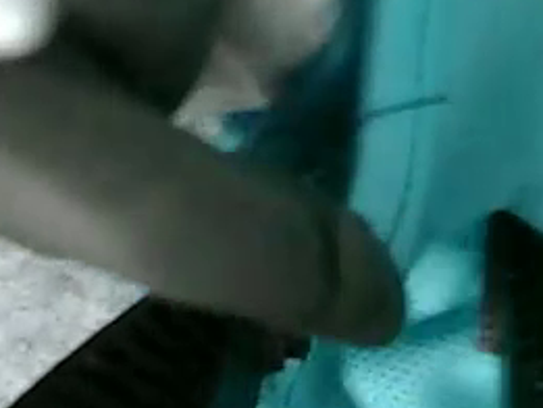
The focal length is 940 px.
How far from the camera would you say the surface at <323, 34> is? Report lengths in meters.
It's roughly 0.105 m from the lens.
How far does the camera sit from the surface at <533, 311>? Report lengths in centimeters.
Somewhere near 10.4 cm.
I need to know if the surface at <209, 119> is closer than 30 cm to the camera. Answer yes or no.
yes
